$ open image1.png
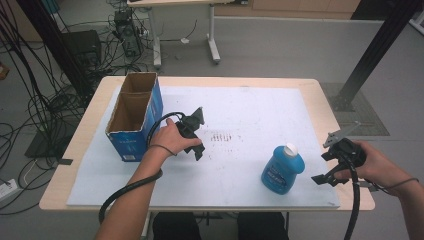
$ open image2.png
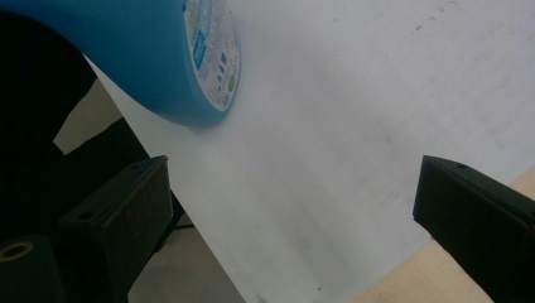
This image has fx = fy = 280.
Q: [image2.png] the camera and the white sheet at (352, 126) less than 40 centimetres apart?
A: Yes
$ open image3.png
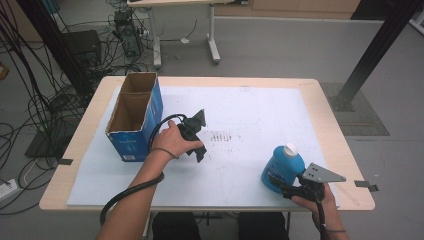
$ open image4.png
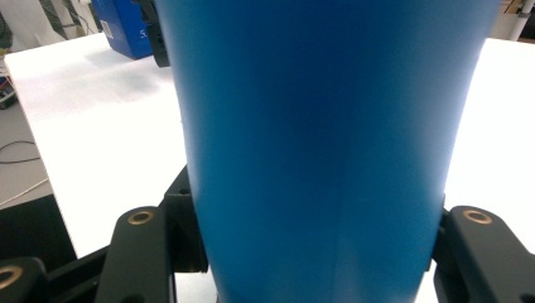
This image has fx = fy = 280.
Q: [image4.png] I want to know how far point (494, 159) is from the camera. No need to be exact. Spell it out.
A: Twenty-two centimetres
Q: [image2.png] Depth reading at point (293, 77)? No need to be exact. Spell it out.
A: Twenty centimetres
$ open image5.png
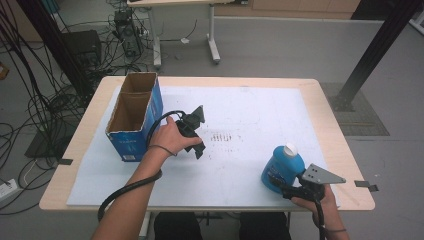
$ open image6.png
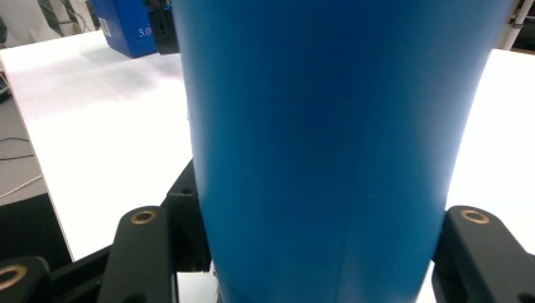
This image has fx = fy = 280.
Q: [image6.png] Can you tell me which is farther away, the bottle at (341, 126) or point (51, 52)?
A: Point (51, 52)
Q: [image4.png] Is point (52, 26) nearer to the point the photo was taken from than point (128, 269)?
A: No
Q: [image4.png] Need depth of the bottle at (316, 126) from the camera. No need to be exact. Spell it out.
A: Five centimetres
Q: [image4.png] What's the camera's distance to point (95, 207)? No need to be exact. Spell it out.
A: Twenty-one centimetres
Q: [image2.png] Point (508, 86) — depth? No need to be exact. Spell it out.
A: Eighteen centimetres
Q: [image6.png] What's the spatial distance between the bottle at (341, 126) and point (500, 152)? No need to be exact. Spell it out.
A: Twenty-seven centimetres
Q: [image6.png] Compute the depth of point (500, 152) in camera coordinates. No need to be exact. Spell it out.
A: Twenty-four centimetres
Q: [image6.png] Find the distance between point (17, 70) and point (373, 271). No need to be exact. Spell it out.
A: Sixty-three centimetres
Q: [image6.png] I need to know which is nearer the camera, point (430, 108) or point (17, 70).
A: Point (430, 108)
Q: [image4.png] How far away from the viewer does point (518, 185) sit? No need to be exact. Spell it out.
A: Twenty centimetres
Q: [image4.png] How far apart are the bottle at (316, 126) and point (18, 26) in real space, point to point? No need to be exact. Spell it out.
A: Four hundred six centimetres
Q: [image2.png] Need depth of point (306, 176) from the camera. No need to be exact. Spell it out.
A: Twenty centimetres
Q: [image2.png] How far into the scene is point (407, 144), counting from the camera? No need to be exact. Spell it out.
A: Nineteen centimetres
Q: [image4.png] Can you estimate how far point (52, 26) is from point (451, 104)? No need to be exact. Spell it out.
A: Four hundred twenty centimetres
